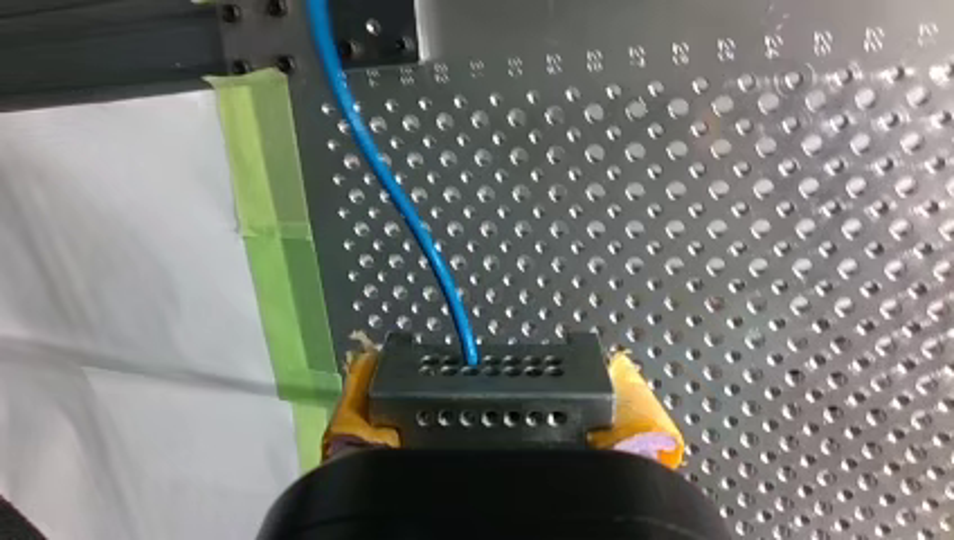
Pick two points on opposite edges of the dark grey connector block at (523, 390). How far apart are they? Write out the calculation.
True size: about 4.2 cm
Edges: (370, 390), (610, 390)
Apparent size = 610 - 370 = 240 px
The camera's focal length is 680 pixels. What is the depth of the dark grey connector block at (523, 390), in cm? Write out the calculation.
Depth = focal length * true size / apparent size = 680 * 4.2 / 240 = 11.9 cm
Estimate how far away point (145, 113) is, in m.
0.424
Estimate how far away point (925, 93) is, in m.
0.292
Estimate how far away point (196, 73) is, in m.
0.401
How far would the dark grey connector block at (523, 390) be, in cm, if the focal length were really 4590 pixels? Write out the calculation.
Depth = focal length * true size / apparent size = 4590 * 4.2 / 240 = 80.3 cm
